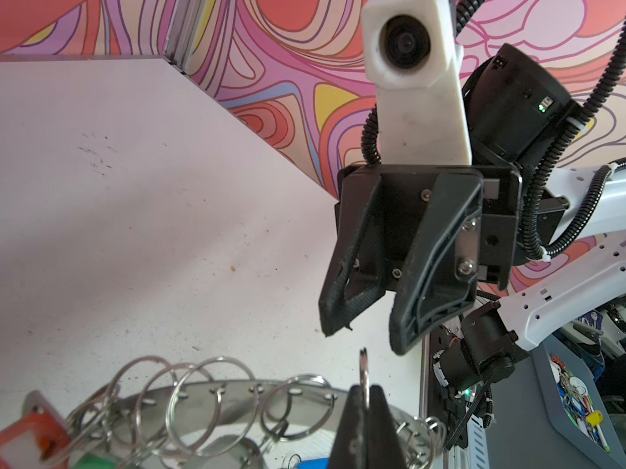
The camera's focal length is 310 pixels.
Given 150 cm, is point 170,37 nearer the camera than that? yes
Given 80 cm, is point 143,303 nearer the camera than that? yes
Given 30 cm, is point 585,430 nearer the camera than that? no
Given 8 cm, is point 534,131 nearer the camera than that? no
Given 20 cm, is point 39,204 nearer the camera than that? no
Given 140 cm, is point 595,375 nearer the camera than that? yes
